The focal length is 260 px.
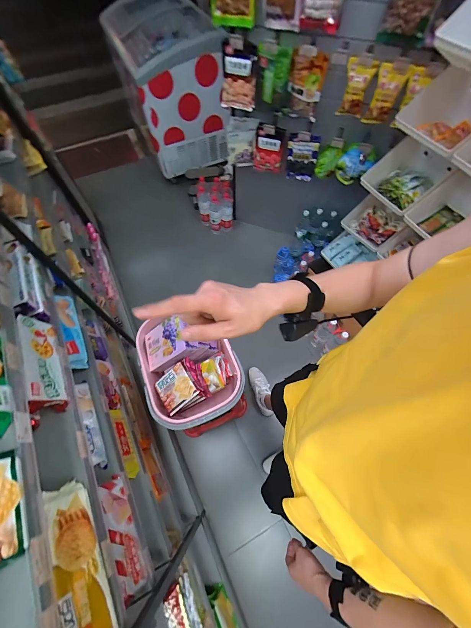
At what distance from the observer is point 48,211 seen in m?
1.126

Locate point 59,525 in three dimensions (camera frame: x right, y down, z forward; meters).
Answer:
(-0.306, 0.368, 0.454)

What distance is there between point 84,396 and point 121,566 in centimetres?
40.8

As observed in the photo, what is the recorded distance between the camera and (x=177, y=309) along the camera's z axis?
295 millimetres

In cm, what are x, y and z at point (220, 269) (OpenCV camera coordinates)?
(-13.0, -38.9, 229.7)

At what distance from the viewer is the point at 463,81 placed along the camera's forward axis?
85.5 centimetres

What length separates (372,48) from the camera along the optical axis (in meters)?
1.092

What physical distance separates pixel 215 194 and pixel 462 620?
203.4 centimetres

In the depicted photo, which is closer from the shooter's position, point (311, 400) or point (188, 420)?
point (311, 400)

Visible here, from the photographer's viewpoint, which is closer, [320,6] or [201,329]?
[201,329]

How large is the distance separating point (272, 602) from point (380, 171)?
186.1 cm

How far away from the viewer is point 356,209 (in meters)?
1.210

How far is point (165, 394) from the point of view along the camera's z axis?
32.72 inches

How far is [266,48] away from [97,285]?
4.283 ft

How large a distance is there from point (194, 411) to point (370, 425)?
77.7 cm

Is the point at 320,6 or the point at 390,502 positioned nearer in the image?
the point at 390,502

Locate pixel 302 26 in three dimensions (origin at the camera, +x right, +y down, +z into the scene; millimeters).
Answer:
(255, -1093, 992)

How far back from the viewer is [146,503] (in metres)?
0.789

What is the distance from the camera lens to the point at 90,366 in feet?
2.693

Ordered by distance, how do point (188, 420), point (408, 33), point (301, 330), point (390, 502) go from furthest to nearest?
1. point (408, 33)
2. point (188, 420)
3. point (301, 330)
4. point (390, 502)

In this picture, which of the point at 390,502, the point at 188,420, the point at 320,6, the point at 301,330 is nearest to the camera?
the point at 390,502

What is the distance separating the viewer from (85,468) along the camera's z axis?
56.0cm

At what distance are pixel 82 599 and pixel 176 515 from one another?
0.634m
